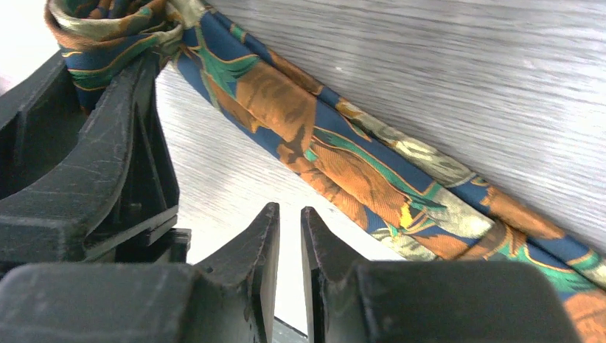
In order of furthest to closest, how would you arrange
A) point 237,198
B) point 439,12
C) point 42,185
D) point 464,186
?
point 237,198, point 464,186, point 439,12, point 42,185

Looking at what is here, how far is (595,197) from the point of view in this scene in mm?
123

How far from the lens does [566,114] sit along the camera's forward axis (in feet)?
0.37

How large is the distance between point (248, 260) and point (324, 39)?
0.10m

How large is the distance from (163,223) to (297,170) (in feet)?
0.23

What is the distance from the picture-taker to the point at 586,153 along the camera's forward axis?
0.12 meters

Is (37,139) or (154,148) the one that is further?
(154,148)

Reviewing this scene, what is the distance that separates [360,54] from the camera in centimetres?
13.7

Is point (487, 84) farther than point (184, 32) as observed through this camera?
No

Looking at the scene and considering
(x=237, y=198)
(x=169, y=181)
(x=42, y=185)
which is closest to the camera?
(x=42, y=185)

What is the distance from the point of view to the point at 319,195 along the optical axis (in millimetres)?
192

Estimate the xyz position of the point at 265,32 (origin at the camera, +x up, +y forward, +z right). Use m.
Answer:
(0.067, 0.153, -0.018)

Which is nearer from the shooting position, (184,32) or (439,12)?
(439,12)

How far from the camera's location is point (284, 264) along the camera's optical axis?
0.25 meters

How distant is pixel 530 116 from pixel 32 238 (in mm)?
155

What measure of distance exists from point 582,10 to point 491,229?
8.4 centimetres

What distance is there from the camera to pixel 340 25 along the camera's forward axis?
13.5 cm

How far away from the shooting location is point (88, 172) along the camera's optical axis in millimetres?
92

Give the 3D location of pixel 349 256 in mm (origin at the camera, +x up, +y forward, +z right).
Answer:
(-23, 87, 13)

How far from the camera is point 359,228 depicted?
7.50 inches

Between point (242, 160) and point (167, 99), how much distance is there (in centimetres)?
6.7

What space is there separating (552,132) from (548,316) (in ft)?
0.37

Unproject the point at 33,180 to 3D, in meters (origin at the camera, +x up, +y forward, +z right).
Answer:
(-0.003, 0.116, -0.101)
